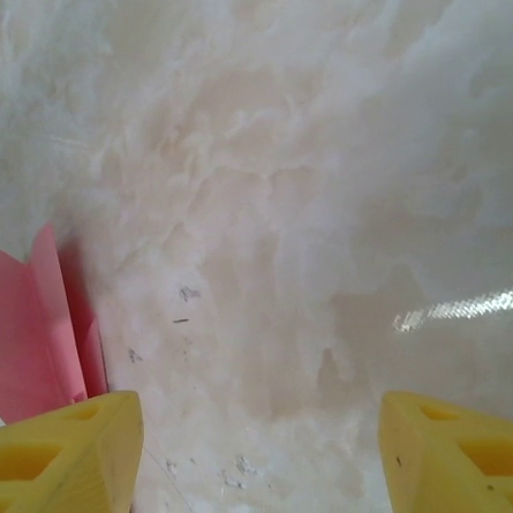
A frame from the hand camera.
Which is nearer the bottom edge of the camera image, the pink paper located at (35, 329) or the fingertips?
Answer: the fingertips
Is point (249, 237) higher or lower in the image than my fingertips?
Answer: higher
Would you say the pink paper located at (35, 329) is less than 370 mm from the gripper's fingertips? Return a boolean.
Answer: true
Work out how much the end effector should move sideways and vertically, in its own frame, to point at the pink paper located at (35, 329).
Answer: left by 127 mm, down by 83 mm
